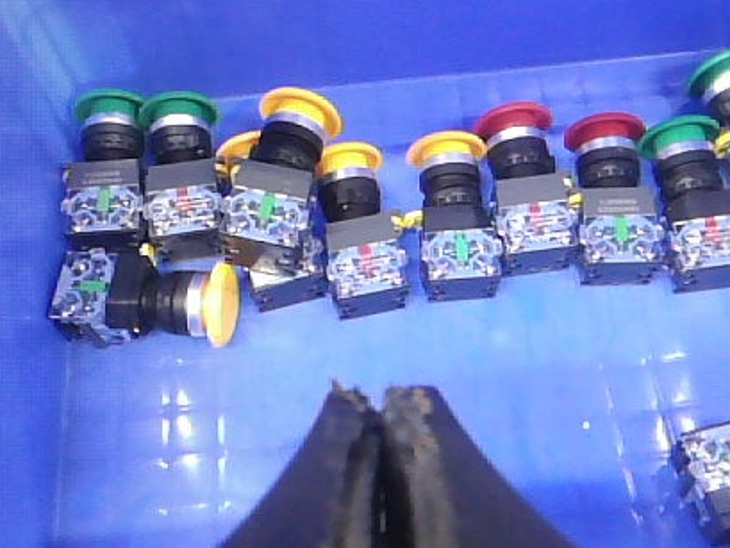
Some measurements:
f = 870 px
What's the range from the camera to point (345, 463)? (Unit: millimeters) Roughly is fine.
around 93 mm

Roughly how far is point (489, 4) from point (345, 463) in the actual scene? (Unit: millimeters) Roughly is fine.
around 363 mm

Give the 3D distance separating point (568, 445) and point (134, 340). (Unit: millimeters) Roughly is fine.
around 199 mm

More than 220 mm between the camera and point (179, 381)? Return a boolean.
true

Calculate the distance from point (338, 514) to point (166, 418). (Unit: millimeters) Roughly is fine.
around 320 mm

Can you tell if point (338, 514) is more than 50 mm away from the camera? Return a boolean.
true

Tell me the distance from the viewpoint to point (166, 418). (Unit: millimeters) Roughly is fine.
around 388 mm

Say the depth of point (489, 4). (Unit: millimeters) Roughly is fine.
around 418 mm

